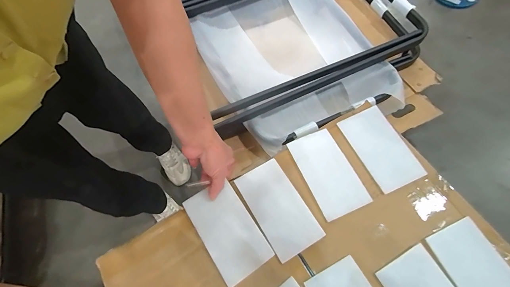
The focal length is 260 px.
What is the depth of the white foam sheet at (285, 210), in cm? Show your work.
Opposite edges: (253, 169), (304, 249)
Actual span ~ 14.9 cm
Apparent span = sqrt((304 - 253)**2 + (249 - 169)**2) = 95 px
Depth = focal length * actual span / apparent span = 260 * 14.9 / 95 = 40.8 cm
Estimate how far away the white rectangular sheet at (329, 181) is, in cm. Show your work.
Opposite edges: (309, 134), (350, 212)
Actual span ~ 14.5 cm
Apparent span = sqrt((350 - 309)**2 + (212 - 134)**2) = 88 px
Depth = focal length * actual span / apparent span = 260 * 14.5 / 88 = 42.8 cm
